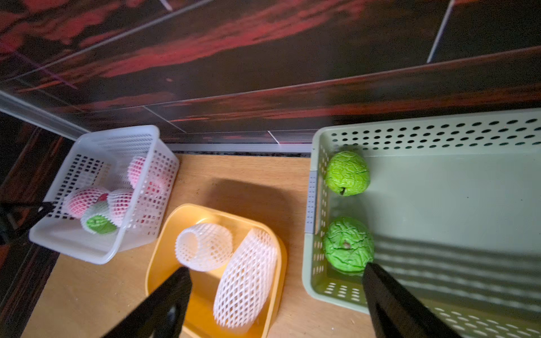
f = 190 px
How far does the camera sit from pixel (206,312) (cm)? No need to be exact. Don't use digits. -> Thirty-one centimetres
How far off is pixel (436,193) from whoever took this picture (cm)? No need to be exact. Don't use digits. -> Twenty-seven centimetres
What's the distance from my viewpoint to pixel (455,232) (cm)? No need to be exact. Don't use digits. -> Twenty-five centimetres
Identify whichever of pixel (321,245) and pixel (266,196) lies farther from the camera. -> Pixel (266,196)
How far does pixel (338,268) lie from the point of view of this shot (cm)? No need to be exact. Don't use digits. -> Twenty-four centimetres
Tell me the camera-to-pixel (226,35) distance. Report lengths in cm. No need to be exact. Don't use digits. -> Twenty centimetres
